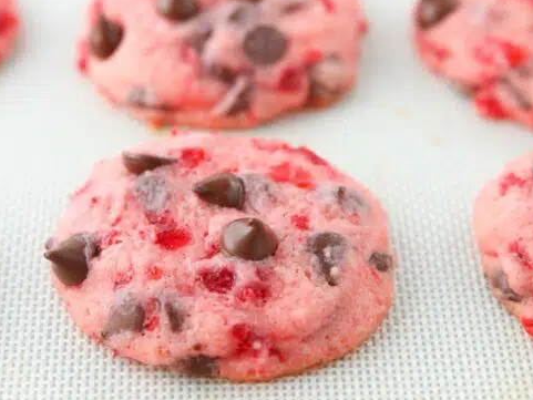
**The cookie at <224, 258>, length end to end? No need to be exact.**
approximately 7 centimetres

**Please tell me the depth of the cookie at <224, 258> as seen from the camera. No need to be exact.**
approximately 44 centimetres

